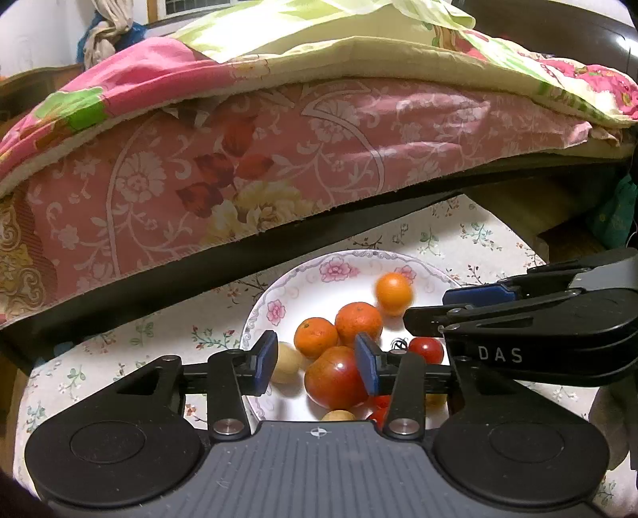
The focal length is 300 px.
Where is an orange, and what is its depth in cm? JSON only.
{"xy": [394, 293], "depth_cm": 22.4}
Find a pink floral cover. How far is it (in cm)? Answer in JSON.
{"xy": [278, 159], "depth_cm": 22.6}
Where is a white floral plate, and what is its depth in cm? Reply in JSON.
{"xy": [278, 295], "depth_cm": 23.4}
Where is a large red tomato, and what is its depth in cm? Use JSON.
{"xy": [337, 377], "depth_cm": 17.0}
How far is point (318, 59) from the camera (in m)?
0.19
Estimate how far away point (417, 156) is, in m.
0.26
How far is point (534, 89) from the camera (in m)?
0.28
